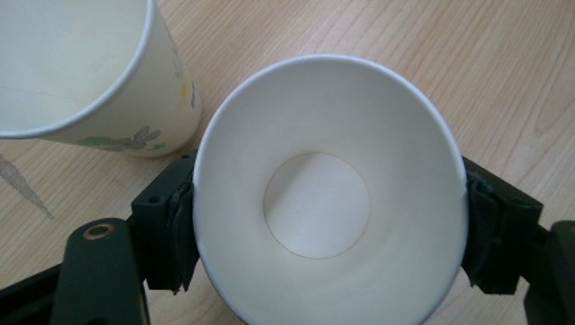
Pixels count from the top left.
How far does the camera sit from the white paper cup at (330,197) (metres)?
0.140 metres

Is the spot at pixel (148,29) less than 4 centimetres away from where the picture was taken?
No

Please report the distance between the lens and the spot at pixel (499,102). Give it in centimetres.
16.2 centimetres

